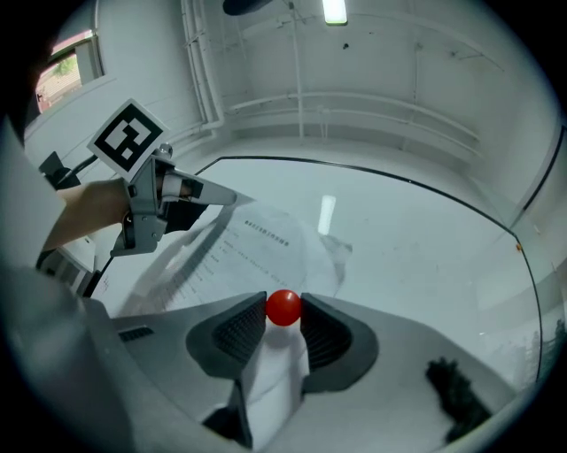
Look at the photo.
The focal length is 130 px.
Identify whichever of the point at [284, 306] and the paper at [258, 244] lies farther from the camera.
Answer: The paper.
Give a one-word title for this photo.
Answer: Grasp
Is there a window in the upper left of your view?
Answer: Yes, there is.
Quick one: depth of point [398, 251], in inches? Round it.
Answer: Approx. 6 in.
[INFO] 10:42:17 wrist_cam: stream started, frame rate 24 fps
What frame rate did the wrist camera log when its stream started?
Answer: The log gives a frame rate of 24 fps.
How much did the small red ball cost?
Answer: Can't tell from the photo.
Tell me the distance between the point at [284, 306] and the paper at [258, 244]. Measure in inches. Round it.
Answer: Approx. 4 in.
